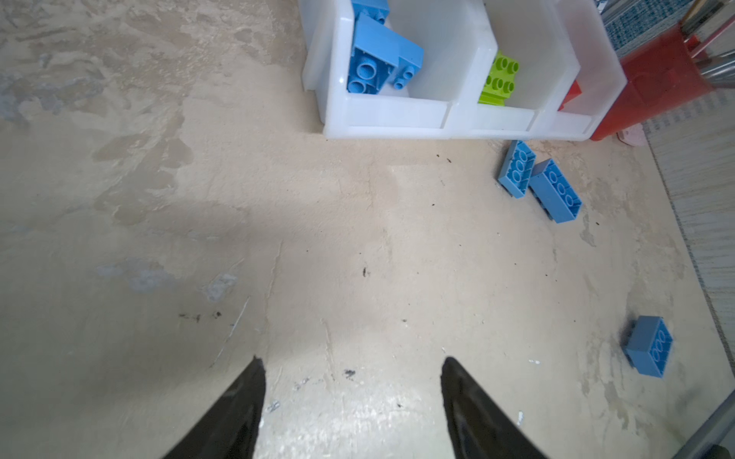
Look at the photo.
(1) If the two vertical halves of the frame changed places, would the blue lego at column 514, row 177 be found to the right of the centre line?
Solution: No.
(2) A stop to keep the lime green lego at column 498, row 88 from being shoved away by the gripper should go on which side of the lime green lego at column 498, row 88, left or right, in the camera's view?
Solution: Right.
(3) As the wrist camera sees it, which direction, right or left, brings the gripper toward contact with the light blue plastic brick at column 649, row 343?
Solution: Right.
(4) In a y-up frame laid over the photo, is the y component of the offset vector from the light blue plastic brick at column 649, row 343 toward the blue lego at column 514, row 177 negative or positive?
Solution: Positive.
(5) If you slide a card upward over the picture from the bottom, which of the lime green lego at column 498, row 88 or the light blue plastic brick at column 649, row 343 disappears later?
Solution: The lime green lego.
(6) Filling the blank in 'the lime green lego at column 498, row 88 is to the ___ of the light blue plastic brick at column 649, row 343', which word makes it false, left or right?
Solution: Right.
